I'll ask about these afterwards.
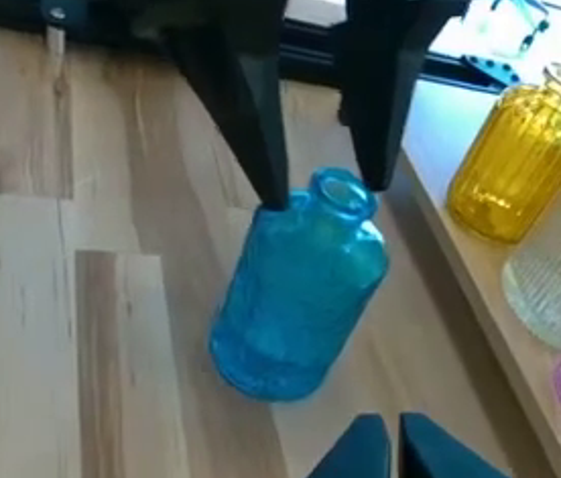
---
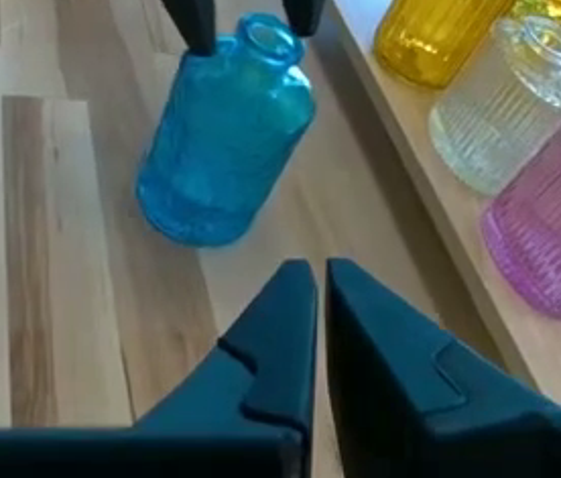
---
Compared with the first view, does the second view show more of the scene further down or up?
down
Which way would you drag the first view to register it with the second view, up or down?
up
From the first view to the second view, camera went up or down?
down
